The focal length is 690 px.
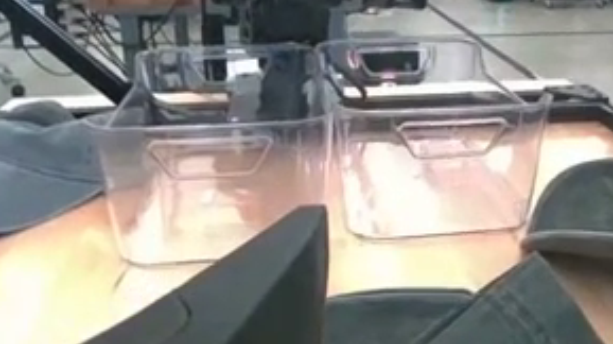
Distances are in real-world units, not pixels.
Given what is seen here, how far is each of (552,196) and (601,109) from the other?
304 millimetres

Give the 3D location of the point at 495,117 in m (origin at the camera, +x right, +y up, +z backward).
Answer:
(0.138, 0.039, -0.488)

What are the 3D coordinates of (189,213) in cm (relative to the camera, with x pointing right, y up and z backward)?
(-7.7, -2.8, -49.0)

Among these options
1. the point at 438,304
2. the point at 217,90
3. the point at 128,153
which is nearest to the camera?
the point at 438,304

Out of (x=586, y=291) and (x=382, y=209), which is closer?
(x=586, y=291)

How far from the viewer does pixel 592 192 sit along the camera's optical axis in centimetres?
49.9

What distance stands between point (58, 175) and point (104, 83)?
0.627ft

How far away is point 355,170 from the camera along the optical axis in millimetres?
508

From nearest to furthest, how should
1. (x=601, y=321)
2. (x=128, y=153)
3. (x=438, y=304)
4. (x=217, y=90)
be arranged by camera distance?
(x=438, y=304) < (x=601, y=321) < (x=128, y=153) < (x=217, y=90)

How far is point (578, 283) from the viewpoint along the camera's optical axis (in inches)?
17.97

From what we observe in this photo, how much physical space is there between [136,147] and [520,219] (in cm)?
28.7

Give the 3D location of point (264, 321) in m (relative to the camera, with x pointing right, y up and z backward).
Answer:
(-0.004, -0.016, -0.079)

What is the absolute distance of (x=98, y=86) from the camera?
2.586 feet

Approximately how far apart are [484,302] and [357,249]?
17.9cm

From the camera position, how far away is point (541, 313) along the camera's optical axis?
0.337 m

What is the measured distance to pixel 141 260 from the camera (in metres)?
0.505

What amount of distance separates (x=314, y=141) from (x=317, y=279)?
0.377 m

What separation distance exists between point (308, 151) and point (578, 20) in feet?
16.102

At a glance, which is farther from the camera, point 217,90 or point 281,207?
point 217,90

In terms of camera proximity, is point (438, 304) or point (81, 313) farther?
point (81, 313)

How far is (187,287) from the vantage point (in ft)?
0.268

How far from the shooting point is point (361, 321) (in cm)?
35.8

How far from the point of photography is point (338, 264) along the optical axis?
493 mm
